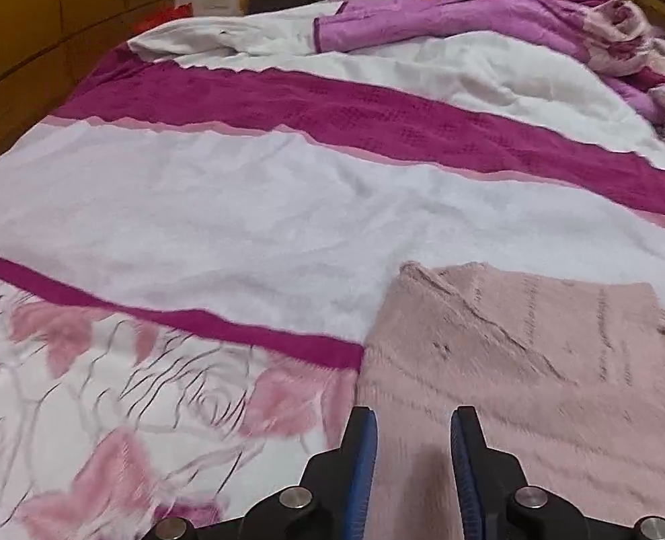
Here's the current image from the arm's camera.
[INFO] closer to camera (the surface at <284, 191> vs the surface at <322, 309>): The surface at <322, 309>.
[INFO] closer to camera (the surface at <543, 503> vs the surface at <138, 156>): The surface at <543, 503>.
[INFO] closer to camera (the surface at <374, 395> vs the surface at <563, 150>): The surface at <374, 395>.
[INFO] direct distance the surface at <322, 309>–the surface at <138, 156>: 0.222 metres.
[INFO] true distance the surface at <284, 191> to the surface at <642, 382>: 0.249 metres.
